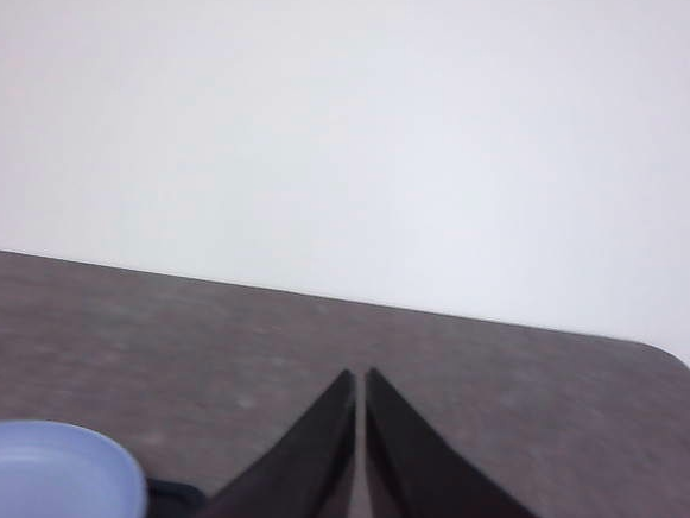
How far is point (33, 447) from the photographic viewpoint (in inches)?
15.70

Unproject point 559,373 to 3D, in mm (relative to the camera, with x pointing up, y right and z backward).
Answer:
(-142, 267, -664)

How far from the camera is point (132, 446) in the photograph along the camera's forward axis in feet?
1.458

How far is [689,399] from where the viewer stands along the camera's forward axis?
0.653 metres

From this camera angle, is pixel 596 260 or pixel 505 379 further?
pixel 596 260

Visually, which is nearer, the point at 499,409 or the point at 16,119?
the point at 499,409

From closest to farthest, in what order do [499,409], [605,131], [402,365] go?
1. [499,409]
2. [402,365]
3. [605,131]

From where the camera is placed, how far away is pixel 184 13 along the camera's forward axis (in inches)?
25.66

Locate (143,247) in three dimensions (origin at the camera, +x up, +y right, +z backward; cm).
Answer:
(1.6, -28.2, -76.0)

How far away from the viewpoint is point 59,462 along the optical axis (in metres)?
0.394

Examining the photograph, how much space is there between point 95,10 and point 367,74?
33.5cm

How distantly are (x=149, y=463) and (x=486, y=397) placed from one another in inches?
13.69

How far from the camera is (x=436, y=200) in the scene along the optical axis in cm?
71.9

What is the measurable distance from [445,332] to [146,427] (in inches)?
16.00

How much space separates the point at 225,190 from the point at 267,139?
92mm

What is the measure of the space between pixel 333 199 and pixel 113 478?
0.441 metres

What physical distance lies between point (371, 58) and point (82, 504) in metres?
0.545

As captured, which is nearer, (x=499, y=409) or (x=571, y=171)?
(x=499, y=409)

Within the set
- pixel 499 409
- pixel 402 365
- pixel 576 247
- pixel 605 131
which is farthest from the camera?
pixel 576 247

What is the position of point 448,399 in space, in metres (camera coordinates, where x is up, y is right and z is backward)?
(-0.150, 0.110, -0.572)

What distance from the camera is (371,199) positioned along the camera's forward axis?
72.2 centimetres

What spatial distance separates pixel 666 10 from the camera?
2.056ft

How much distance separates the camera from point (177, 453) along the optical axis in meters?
0.443
